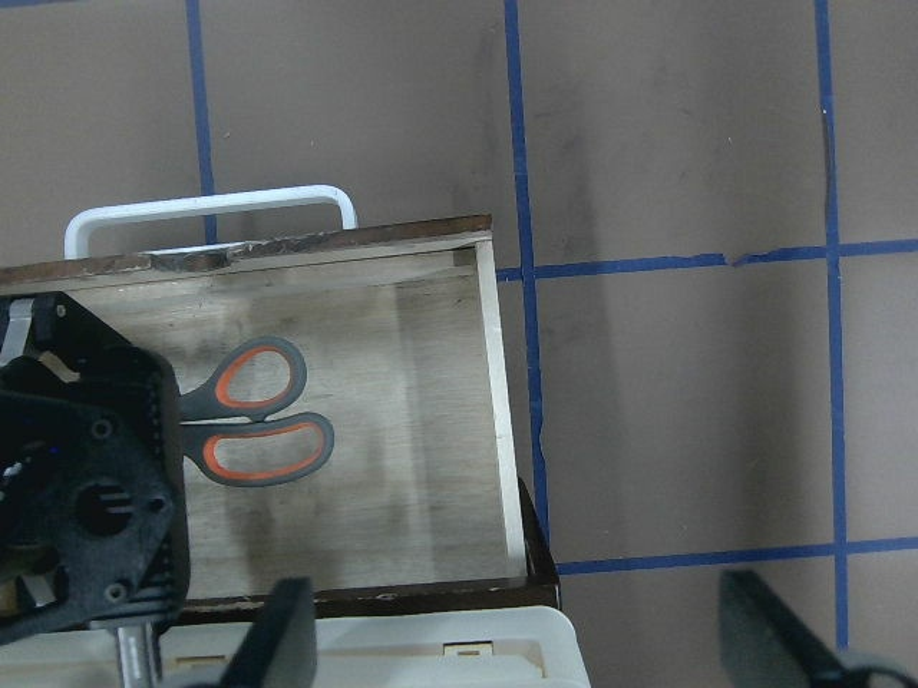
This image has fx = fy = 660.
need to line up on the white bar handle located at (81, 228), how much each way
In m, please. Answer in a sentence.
The end effector points straight at the white bar handle located at (81, 228) after shifting 0.237 m to the left and 0.105 m up.
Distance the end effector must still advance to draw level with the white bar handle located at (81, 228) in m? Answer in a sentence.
The along-axis distance from the fingertips to the white bar handle located at (81, 228) works out to 0.240 m.
